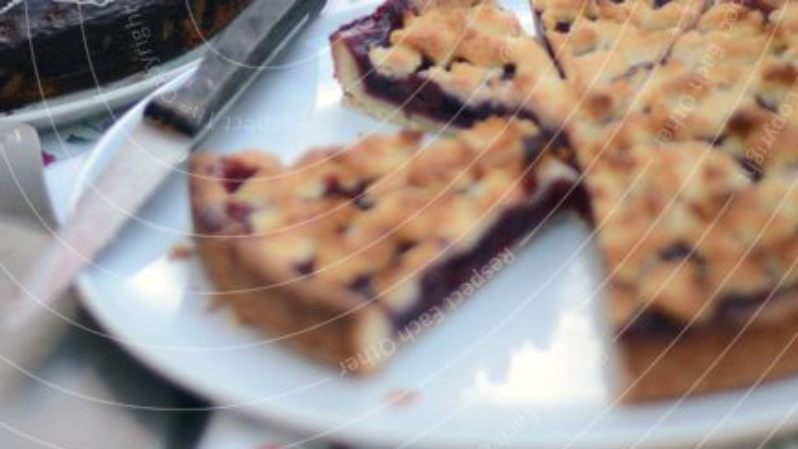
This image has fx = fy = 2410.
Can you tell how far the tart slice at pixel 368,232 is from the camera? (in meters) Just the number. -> 0.680
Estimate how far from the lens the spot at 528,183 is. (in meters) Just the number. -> 0.695
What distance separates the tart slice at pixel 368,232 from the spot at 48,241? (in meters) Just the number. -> 0.098
